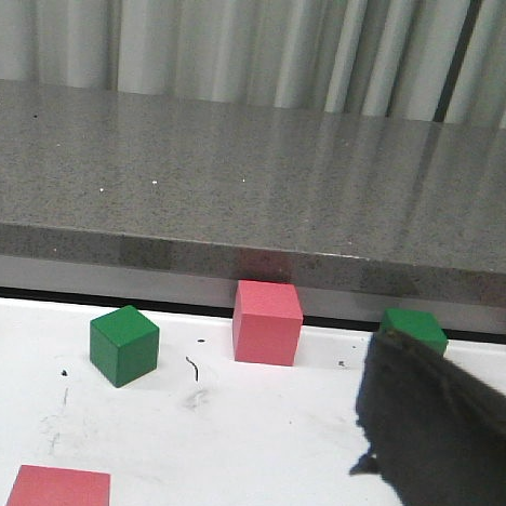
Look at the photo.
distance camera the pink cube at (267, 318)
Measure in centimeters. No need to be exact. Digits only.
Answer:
51
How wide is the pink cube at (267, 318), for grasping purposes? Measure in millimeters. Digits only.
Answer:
65
